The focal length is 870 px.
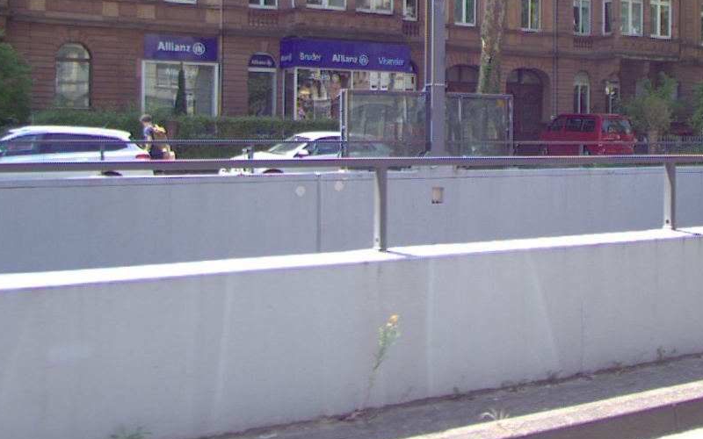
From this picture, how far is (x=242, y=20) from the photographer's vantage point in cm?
3223

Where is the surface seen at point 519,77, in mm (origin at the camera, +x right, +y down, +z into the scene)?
(7751, -6263, 38867)

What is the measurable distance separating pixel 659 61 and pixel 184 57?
23.1 m

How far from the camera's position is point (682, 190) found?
15.9 metres

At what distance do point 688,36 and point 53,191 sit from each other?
127ft

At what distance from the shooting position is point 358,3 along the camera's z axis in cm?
3315

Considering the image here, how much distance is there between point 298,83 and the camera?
129 ft

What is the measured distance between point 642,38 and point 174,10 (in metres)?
21.7

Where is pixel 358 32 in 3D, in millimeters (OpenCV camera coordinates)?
(316, -6908, 32725)

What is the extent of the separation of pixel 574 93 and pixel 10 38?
79.1 ft

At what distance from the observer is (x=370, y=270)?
13178 mm

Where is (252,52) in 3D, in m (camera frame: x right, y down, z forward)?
(-3.70, -6.11, 32.80)

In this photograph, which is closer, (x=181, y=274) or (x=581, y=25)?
(x=181, y=274)

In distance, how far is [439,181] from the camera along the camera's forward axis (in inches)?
533

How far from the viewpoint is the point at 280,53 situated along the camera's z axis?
3223cm

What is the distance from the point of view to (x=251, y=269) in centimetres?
1237

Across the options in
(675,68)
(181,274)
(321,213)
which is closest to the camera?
(181,274)

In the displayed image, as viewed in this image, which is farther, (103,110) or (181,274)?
(103,110)

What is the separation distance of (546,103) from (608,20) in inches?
186

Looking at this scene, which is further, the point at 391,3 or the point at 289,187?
the point at 391,3

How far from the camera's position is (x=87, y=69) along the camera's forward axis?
30.5 metres

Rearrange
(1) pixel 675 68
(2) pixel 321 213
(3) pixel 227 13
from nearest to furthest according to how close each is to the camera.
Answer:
1. (2) pixel 321 213
2. (3) pixel 227 13
3. (1) pixel 675 68

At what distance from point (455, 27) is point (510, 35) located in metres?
2.96
